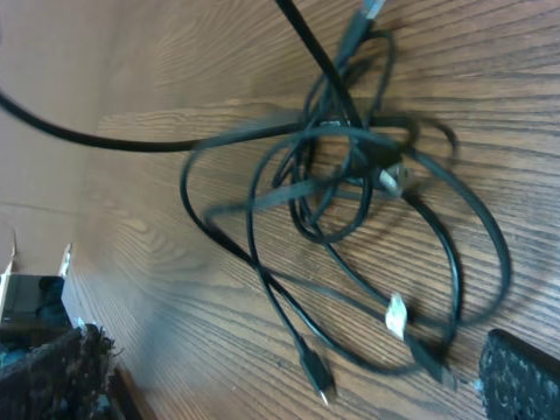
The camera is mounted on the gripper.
the small black plug at [317, 372] left-right offset from the jaws	right by 1 cm
the small black plug at [317, 372] along-axis offset from the fingertips	10 cm
